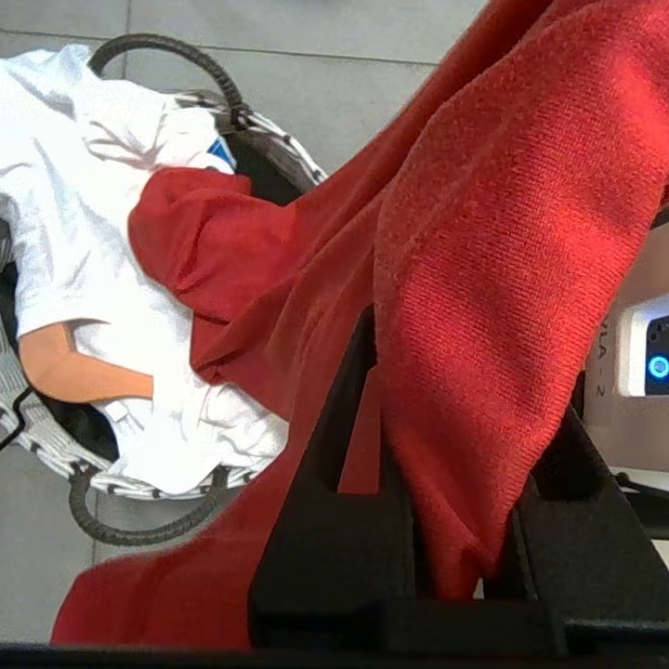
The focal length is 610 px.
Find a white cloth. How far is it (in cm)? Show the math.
Location: (72, 133)
Edge pixels: (62, 49), (198, 484)
Apparent size = √((198 − 62)² + (484 − 49)²) = 456 px
Actual size ≈ 40.3 cm
Distance = focal length × actual size / apparent size = 610 × 40.3 / 456 = 53.9 cm
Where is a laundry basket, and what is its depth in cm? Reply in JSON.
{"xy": [271, 156], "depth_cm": 58.4}
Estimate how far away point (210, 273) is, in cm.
51.3
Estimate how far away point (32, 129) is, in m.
0.535
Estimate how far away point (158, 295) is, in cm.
56.7
